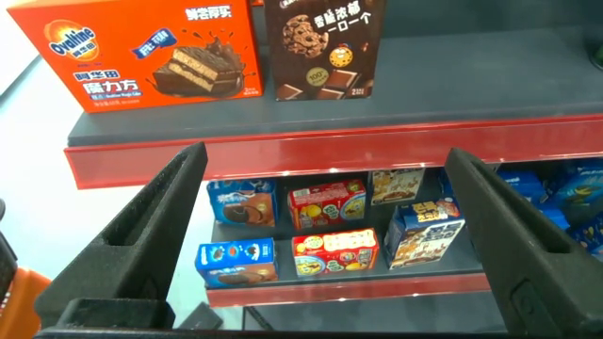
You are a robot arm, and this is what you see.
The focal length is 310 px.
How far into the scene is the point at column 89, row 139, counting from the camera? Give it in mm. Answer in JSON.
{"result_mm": 264}
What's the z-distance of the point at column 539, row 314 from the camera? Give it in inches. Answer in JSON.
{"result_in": 3.0}
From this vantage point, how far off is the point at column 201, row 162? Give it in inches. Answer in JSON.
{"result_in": 4.9}
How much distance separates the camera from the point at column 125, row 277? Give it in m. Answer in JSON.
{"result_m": 0.071}
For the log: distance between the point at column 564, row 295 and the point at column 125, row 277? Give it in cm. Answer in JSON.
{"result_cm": 10.0}
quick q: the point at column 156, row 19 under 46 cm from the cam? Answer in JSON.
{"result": true}
